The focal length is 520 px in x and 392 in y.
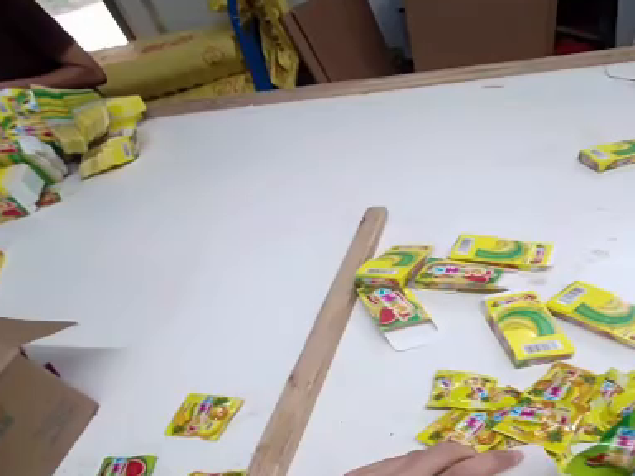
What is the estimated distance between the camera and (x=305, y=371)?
484 mm

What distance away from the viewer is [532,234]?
638 mm

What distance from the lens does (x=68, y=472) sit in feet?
1.54

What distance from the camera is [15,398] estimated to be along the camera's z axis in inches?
17.54

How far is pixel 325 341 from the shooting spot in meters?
0.51

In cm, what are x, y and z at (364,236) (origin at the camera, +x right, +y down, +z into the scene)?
(6.2, 0.0, 68.2)

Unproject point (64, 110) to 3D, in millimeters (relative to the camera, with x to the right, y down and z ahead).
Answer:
(-424, -268, 1080)

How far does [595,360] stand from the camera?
1.398 feet

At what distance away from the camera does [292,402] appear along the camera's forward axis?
1.470 feet

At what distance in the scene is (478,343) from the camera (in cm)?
48.1

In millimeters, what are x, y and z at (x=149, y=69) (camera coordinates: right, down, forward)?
(-588, -770, 2312)

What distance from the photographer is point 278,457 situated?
0.40 m
